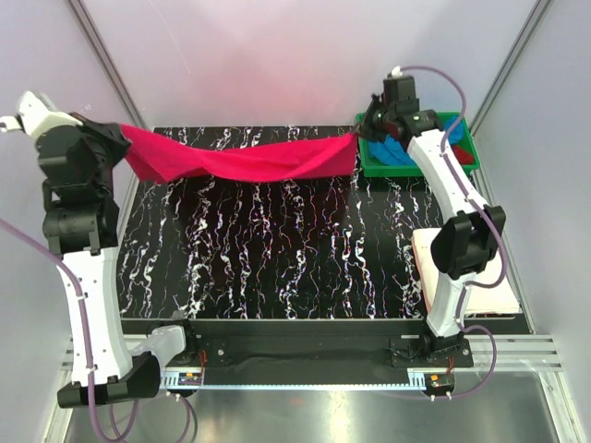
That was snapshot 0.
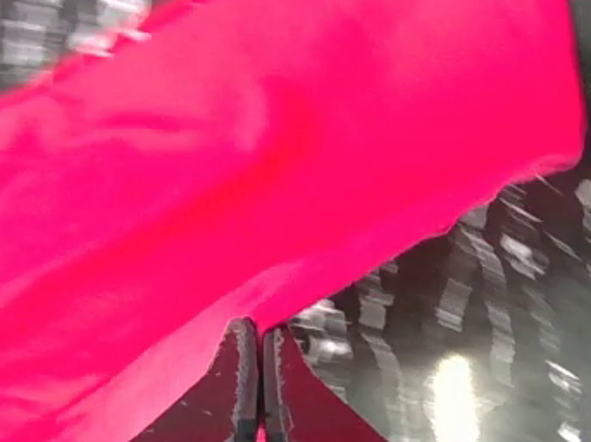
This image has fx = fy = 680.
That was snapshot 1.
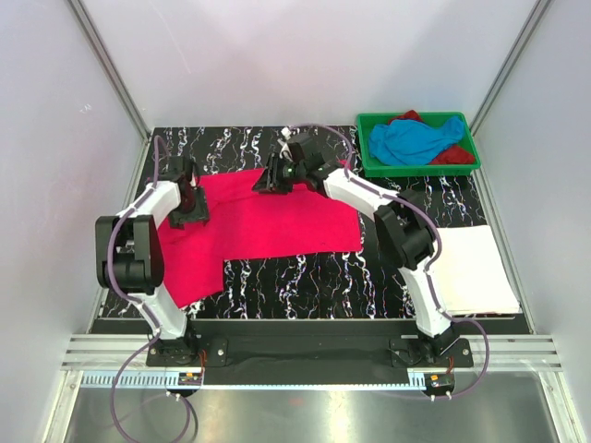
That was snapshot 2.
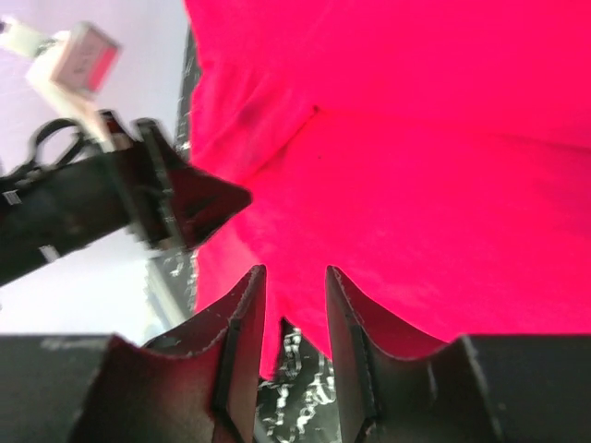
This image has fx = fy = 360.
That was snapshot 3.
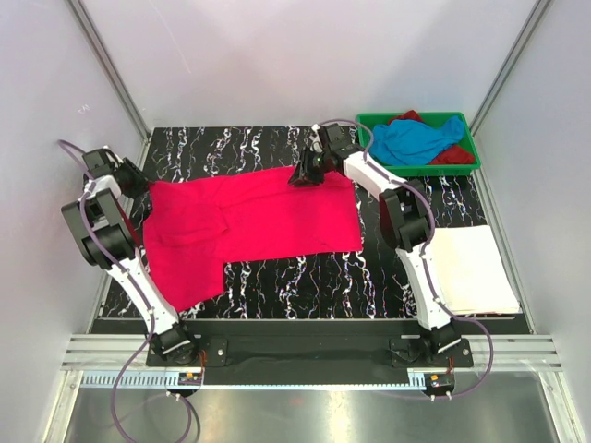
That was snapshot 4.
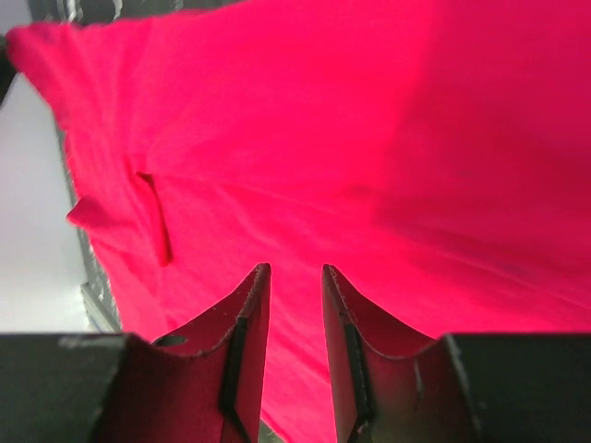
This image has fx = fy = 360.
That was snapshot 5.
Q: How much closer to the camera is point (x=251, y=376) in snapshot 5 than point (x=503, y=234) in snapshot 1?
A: 29.2 centimetres
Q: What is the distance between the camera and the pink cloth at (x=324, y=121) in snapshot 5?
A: 16.9 centimetres
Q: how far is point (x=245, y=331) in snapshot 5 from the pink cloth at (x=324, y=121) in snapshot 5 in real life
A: 11.6 centimetres
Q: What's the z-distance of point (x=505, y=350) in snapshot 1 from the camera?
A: 38.2 centimetres
